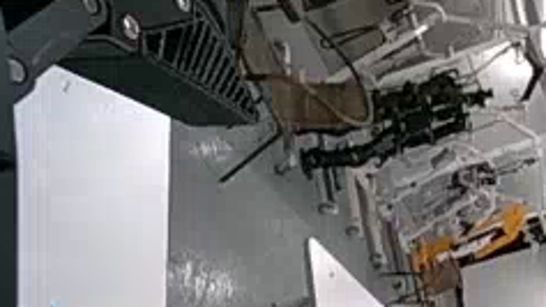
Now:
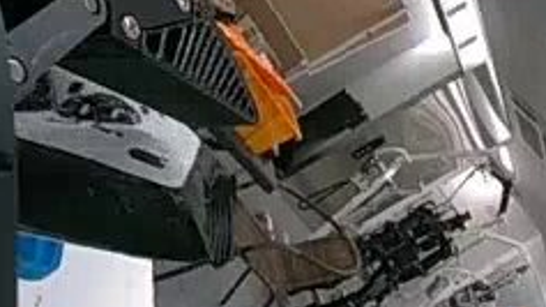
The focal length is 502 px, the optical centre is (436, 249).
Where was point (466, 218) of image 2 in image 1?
[488, 95]
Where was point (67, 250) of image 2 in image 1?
hidden
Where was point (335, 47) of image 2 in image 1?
out of view
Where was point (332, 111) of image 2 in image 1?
out of view
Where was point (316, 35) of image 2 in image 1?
out of view
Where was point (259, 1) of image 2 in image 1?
out of view
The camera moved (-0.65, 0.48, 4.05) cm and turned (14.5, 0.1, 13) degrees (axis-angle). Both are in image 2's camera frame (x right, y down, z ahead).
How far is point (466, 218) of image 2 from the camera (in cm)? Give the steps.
Same point in image 1: (488, 95)
Lens distortion: small
With the camera's turn undone = (488, 95) rotated by (-14.5, -0.1, -13) degrees = (464, 218)
Parallax in x = 464 − 466 = -2 px, too small to triangulate
Estimated depth ≈ 337.0 cm
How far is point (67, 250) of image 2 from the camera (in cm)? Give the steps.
Same point in image 1: hidden, so can't triangulate
Estimated depth ≈ 52.4 cm
